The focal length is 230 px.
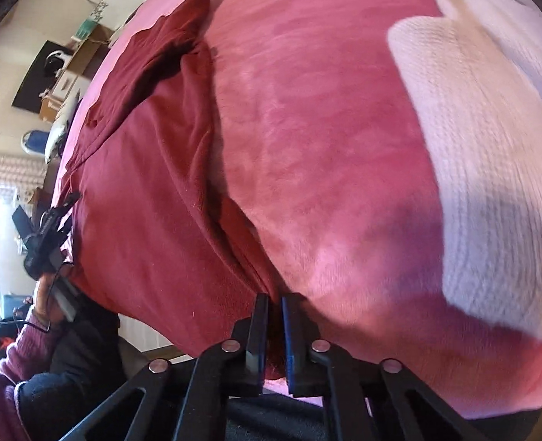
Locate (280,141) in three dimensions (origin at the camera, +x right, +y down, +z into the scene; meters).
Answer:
(0.006, -0.048, 0.135)

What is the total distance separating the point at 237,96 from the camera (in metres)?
0.165

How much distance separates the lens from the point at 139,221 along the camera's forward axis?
0.184m

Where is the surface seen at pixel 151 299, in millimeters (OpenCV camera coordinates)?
(-98, 62, 162)

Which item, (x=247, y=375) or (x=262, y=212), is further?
(x=262, y=212)

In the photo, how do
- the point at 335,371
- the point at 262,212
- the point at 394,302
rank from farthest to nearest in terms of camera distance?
1. the point at 262,212
2. the point at 394,302
3. the point at 335,371

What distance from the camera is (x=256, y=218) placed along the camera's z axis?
0.138 metres

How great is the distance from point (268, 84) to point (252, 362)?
0.549ft

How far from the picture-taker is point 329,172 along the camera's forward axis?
0.119 meters

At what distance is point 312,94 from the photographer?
12.9cm

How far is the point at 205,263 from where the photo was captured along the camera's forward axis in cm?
14.3

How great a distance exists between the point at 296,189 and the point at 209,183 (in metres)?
0.066

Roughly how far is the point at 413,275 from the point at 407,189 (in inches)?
1.59

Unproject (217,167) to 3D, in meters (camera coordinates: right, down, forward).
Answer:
(-0.037, -0.037, 0.159)

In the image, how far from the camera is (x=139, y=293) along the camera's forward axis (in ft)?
0.556

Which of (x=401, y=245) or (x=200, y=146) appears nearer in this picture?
(x=401, y=245)

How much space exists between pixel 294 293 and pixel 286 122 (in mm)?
102

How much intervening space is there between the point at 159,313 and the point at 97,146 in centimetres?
27.5

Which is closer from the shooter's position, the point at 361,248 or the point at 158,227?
the point at 361,248

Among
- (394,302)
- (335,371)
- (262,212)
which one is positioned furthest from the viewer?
(262,212)

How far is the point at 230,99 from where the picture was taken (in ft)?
0.550

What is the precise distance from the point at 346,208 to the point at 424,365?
0.297 ft

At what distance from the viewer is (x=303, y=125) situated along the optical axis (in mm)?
129
